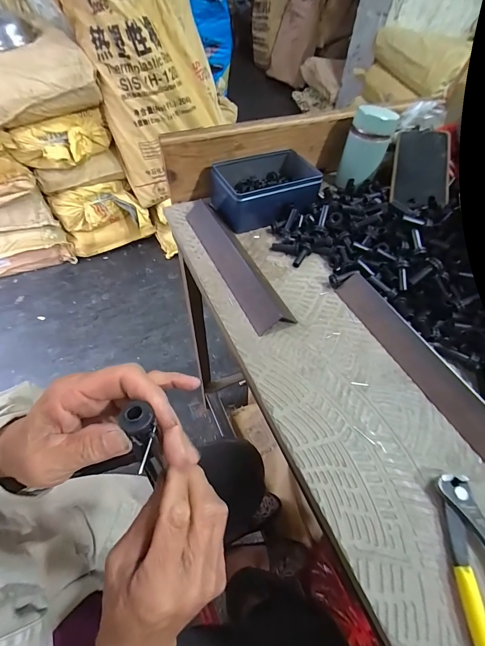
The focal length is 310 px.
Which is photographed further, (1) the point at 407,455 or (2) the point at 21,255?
(2) the point at 21,255

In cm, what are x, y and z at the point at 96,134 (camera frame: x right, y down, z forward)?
(-62.2, -80.2, 133.4)

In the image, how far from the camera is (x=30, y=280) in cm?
153.1

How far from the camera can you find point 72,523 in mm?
379

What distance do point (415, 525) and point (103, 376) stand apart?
26.5 centimetres

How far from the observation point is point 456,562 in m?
0.24

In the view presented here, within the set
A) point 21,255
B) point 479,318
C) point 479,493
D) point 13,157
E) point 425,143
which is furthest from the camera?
point 21,255

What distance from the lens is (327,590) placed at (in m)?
0.75

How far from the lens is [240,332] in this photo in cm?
35.7

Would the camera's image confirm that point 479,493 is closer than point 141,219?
Yes

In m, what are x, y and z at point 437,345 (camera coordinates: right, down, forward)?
(0.226, 0.026, 0.363)

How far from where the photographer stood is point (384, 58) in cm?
207.7

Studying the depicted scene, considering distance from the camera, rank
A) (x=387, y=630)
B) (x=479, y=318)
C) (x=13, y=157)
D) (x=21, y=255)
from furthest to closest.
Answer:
(x=21, y=255), (x=13, y=157), (x=479, y=318), (x=387, y=630)

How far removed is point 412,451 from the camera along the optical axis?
287 millimetres

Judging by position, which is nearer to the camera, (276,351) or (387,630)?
(387,630)

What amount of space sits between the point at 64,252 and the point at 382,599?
1749 millimetres

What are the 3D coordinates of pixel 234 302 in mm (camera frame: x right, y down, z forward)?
(-10, -25, 383)

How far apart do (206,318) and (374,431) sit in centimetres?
116.4

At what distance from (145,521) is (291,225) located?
1.306 feet

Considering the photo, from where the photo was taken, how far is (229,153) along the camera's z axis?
0.47 m

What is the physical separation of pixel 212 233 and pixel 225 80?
7.183 ft

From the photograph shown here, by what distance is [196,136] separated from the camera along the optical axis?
441 mm

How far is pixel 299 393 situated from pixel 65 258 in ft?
5.36
